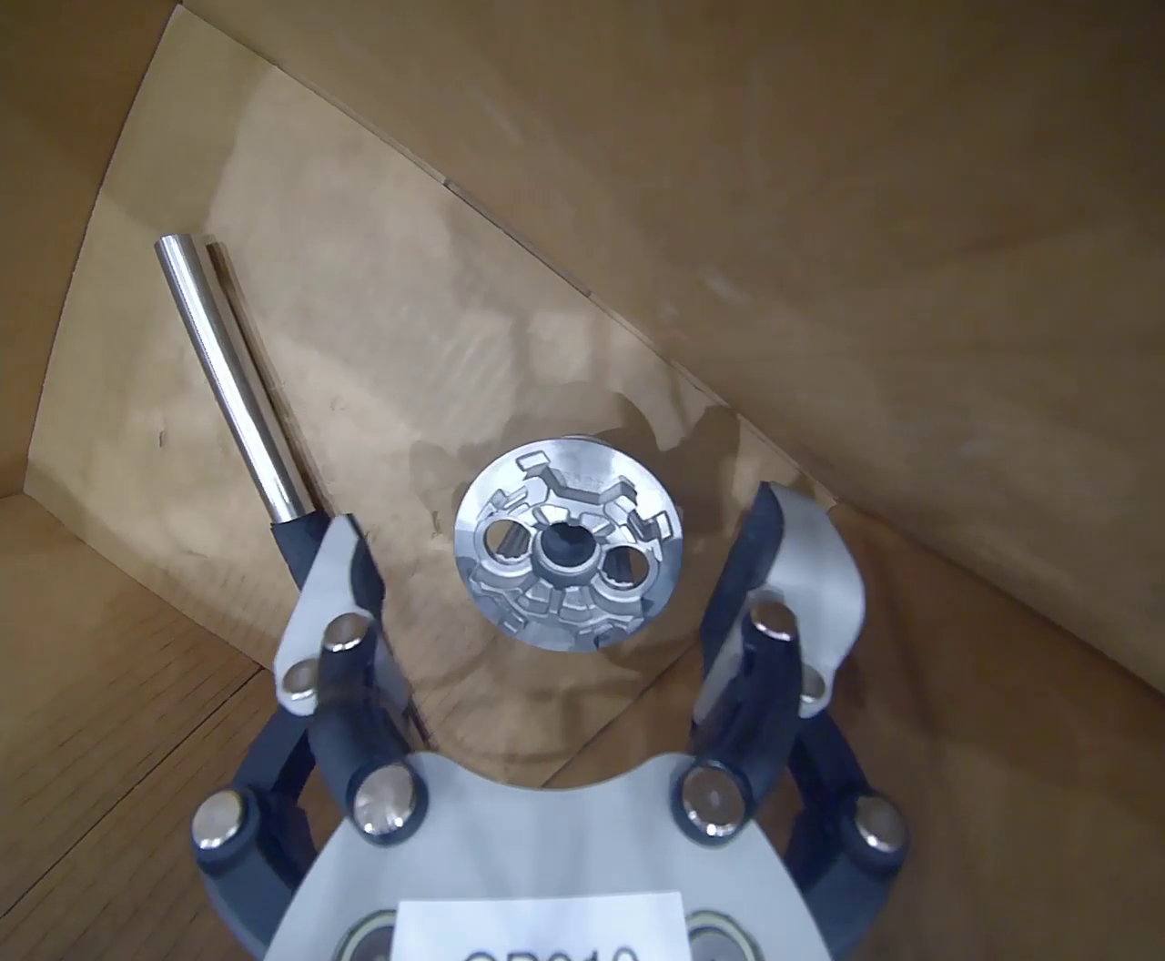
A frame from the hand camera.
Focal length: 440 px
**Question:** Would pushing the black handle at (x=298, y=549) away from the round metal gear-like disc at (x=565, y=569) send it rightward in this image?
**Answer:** no

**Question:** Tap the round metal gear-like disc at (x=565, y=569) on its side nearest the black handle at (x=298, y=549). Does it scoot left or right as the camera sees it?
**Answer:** right

